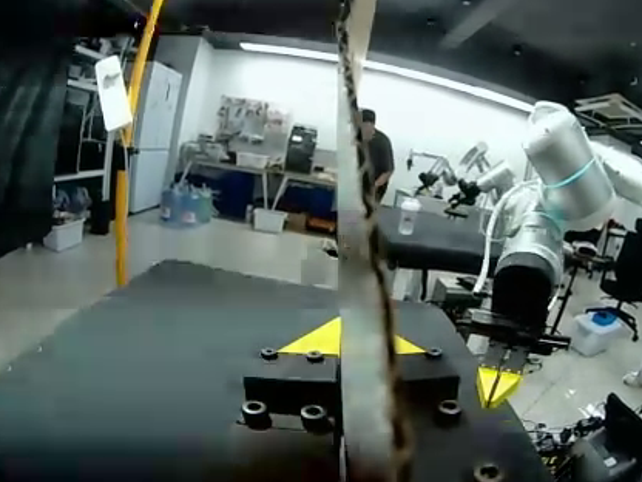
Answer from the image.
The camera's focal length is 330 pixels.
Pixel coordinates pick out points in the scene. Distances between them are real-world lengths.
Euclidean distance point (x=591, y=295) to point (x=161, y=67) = 6.31 m
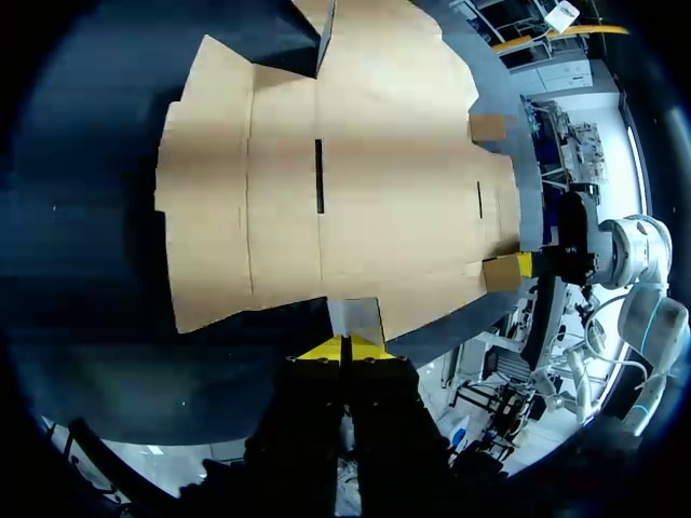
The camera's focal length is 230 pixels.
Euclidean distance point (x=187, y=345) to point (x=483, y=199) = 0.29 m
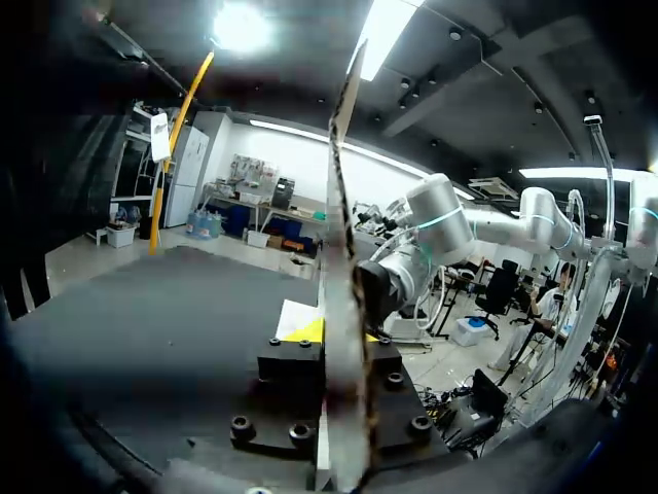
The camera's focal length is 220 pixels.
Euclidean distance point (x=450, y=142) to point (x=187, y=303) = 5.17 m
